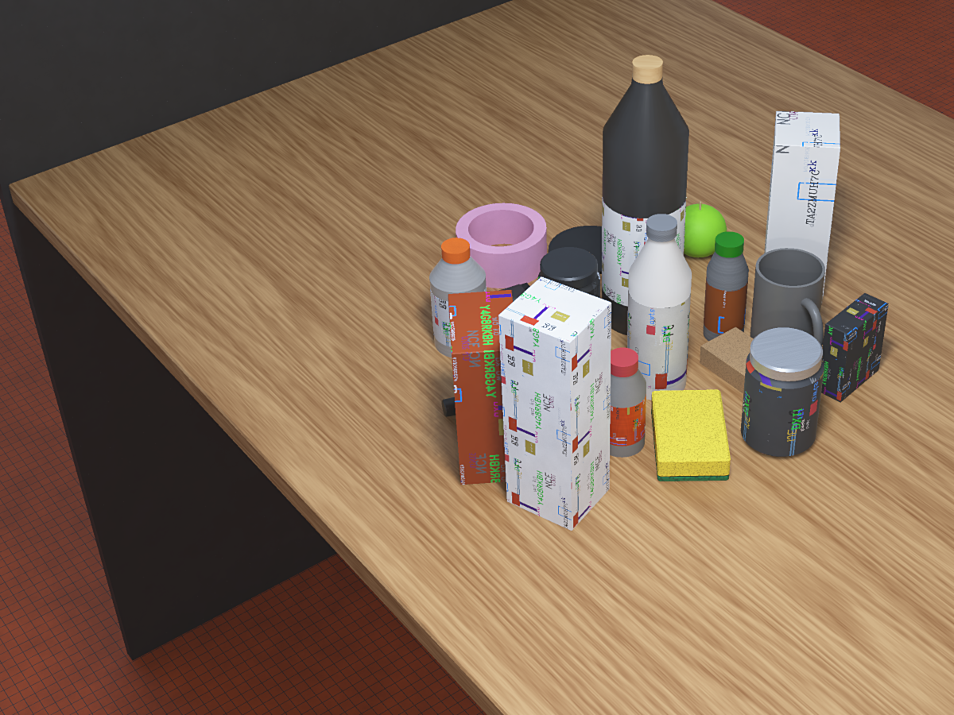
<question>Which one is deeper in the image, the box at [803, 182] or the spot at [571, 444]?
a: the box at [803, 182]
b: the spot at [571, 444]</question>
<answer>a</answer>
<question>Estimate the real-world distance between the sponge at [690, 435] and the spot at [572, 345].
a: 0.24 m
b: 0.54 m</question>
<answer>a</answer>
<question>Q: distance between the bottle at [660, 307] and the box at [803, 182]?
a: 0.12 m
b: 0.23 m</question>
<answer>b</answer>
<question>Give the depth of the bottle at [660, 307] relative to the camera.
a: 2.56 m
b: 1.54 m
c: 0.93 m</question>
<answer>b</answer>
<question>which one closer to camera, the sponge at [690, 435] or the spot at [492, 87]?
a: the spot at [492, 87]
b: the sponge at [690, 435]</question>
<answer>b</answer>
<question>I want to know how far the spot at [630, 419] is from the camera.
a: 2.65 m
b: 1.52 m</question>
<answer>b</answer>
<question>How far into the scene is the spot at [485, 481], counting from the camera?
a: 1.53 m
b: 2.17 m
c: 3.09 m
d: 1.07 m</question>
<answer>a</answer>
